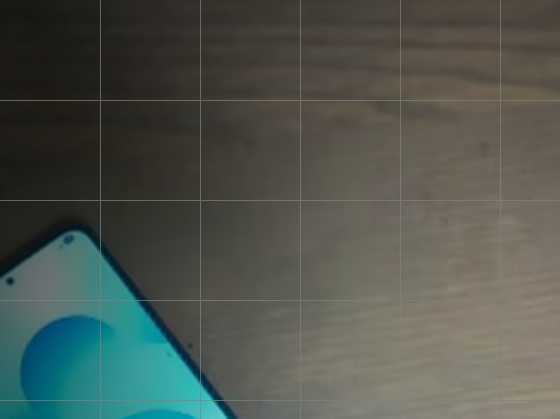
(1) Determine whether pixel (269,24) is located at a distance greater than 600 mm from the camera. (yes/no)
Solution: No
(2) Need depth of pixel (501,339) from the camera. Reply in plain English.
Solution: From where the picture was taken, pixel (501,339) is about 372 mm away.
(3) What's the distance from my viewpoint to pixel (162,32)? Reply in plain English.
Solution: Pixel (162,32) appears at a camera distance of 378 mm.
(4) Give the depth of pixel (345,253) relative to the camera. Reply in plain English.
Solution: The camera depth at pixel (345,253) is 367 mm.
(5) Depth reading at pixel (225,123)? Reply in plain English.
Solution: The range from the camera to pixel (225,123) is 372 mm.
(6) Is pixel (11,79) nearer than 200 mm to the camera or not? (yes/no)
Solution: No
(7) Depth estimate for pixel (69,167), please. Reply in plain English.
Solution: Pixel (69,167) has a depth from the camera of 350 mm.
